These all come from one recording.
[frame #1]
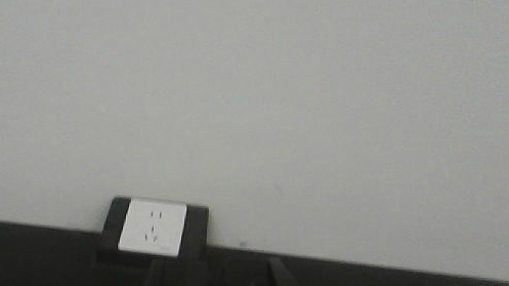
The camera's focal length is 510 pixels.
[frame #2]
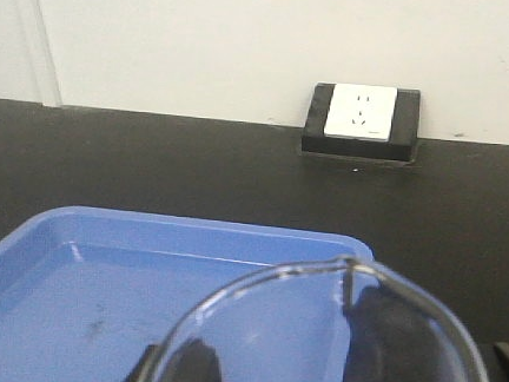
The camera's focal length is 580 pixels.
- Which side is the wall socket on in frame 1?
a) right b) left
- b
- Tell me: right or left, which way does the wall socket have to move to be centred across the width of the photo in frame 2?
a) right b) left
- b
